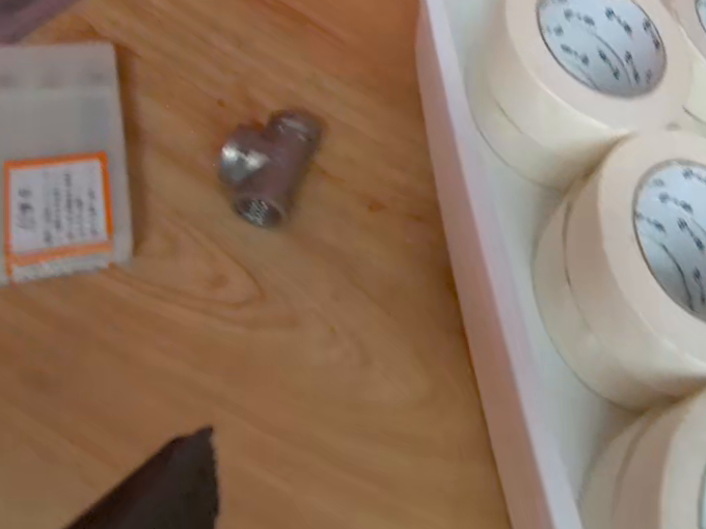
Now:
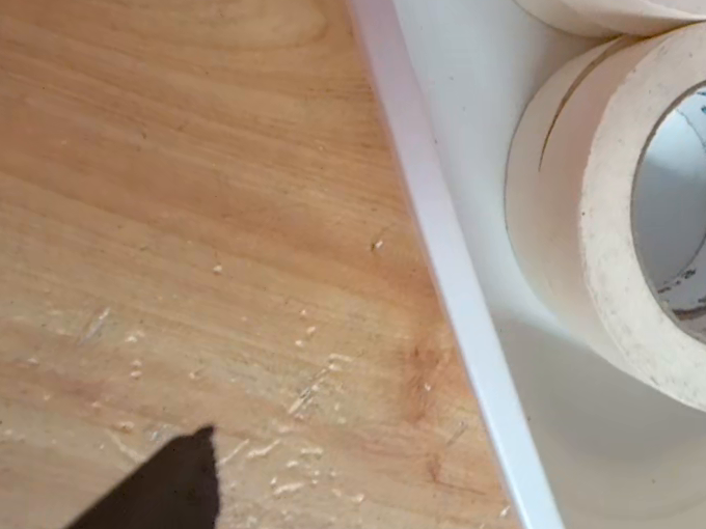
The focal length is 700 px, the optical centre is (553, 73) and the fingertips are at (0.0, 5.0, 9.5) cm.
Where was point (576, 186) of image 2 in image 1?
[653, 511]
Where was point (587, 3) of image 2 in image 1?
[644, 365]
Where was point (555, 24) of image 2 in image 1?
[611, 395]
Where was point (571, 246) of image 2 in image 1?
out of view
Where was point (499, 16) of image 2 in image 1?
[567, 387]
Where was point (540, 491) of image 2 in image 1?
out of view
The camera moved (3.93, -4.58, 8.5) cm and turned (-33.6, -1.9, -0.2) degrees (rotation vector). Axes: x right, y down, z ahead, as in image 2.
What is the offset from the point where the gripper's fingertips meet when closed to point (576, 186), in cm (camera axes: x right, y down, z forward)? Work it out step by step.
Same point in image 1: (653, 511)
Lens distortion: small, but non-square pixels can throw off triangulation
Depth ≈ 20.0 cm
Right of the camera ≈ 0.7 cm
Down from the camera ≈ 3.0 cm
From the fingertips = (right, down, depth) - fingertips = (0.7, 3.0, 20.0) - (0.0, 5.0, 9.5) = (0.7, -2.0, 10.5) cm
Between the fingers? no
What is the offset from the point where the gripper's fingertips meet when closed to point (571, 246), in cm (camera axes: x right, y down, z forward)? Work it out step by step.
Same point in image 1: out of view, so can't triangulate
Depth ≈ 19.8 cm
Right of the camera ≈ 0.5 cm
Down from the camera ≈ 4.6 cm
From the fingertips = (right, down, depth) - fingertips = (0.5, 4.6, 19.8) - (0.0, 5.0, 9.5) = (0.5, -0.4, 10.3) cm
Between the fingers? no
